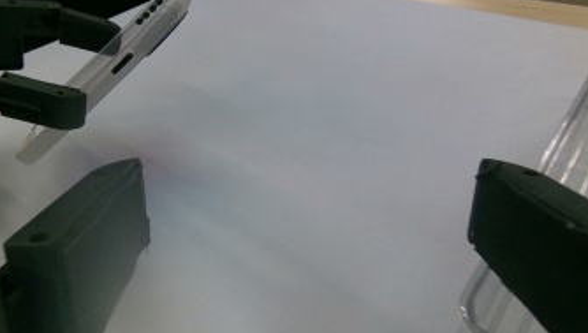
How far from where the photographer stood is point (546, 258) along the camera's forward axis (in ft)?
0.242

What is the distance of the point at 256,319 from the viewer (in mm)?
194

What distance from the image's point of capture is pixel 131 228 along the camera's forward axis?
79 mm

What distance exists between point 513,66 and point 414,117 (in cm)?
10.7

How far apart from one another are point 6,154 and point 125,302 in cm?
21.7

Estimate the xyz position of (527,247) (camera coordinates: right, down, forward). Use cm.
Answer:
(4.6, 1.6, 7.8)

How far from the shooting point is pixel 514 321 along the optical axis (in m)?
0.180

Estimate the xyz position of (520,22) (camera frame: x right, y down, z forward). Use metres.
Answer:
(0.218, -0.140, 0.375)

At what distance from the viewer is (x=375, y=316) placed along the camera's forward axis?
18.9 cm

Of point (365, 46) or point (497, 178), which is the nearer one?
point (497, 178)

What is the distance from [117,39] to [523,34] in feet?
1.150

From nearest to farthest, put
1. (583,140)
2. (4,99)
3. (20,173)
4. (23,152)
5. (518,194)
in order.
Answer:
(518,194) < (4,99) < (23,152) < (583,140) < (20,173)

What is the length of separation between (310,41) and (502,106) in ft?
0.646

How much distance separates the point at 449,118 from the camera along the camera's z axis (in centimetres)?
28.6

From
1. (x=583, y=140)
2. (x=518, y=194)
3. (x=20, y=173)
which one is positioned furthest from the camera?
(x=20, y=173)

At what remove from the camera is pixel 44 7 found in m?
0.231

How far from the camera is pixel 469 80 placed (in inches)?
12.49

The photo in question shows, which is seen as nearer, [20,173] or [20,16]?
[20,16]

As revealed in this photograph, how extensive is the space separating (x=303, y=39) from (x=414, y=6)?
5.32 inches

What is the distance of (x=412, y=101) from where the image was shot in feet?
1.005

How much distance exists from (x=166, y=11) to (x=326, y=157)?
0.473ft

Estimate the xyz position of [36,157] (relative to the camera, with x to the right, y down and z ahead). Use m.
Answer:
(-0.158, -0.005, 0.225)

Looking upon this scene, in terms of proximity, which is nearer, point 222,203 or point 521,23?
point 222,203
